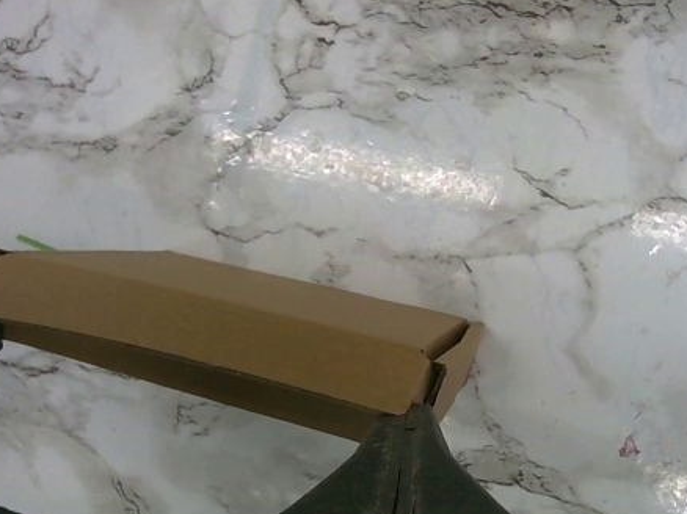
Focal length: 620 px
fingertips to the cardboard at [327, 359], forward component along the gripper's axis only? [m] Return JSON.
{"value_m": 0.014}
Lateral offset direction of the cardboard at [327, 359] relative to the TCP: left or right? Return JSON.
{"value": "left"}
